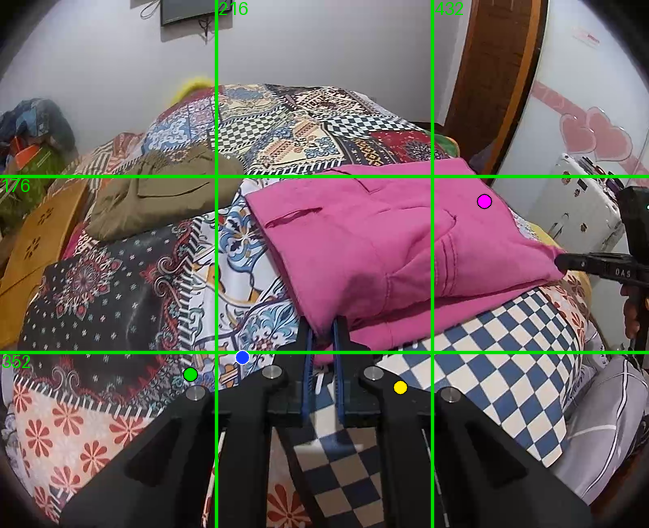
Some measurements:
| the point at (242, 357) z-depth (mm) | 161 |
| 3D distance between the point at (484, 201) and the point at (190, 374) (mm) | 365 |
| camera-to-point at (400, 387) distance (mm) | 69 |
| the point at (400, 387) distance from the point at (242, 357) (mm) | 126 |
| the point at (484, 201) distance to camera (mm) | 263 |
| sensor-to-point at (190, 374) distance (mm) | 163 |
